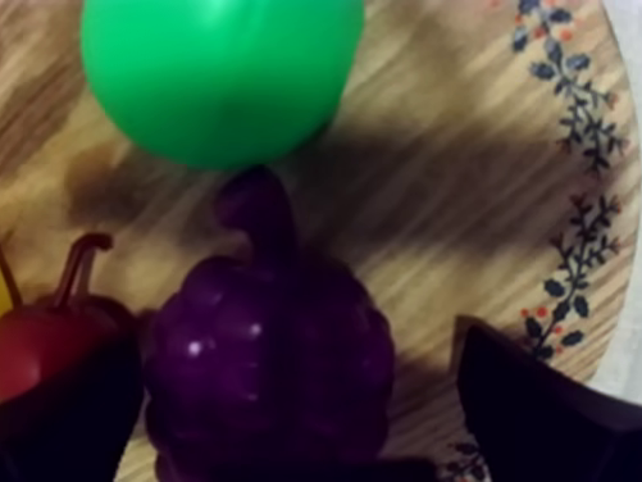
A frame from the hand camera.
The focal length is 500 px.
<question>what depth is the board at (x=476, y=192) at
Give it in centimeters. Leave out the unit.</question>
<answer>14.4</answer>
